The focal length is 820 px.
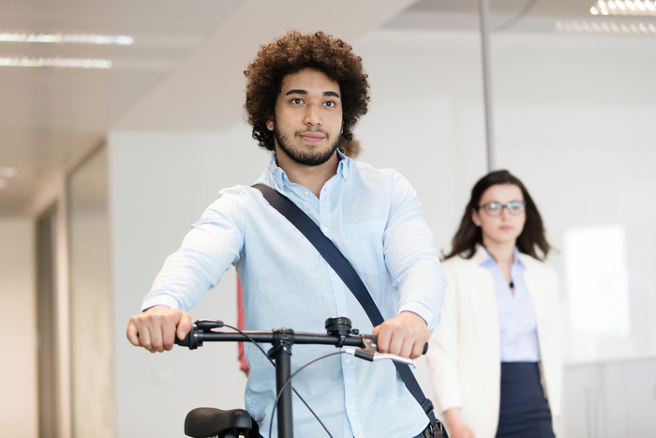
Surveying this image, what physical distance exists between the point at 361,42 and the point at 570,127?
1.44 m

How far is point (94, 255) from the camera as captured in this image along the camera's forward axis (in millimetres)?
7730

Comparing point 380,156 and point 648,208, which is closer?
point 648,208

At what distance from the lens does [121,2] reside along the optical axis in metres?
3.92

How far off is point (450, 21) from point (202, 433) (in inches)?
145

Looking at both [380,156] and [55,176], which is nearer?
[380,156]

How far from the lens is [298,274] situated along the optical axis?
6.04ft

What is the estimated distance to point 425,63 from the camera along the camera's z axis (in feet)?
16.6

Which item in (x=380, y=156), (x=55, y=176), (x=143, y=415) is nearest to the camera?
(x=380, y=156)

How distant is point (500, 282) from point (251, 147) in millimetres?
3510

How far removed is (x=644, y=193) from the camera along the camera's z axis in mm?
4445

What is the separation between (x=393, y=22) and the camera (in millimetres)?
5141

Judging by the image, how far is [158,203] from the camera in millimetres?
6613

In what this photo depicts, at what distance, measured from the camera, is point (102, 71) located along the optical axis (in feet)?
16.5

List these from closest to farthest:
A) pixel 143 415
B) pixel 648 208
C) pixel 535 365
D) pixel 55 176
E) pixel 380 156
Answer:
pixel 535 365
pixel 648 208
pixel 380 156
pixel 143 415
pixel 55 176

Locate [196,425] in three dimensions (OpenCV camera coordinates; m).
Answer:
(-0.29, 0.45, 1.80)

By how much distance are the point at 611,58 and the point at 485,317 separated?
6.43 ft

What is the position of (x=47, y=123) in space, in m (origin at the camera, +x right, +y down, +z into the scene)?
(-2.24, -0.76, 6.56)

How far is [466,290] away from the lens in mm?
3516

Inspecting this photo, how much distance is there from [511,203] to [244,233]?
6.62 feet

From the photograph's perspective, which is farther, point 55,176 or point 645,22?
point 55,176

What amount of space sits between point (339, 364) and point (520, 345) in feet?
6.06

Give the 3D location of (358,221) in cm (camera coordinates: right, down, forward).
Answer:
(7, 1, 192)
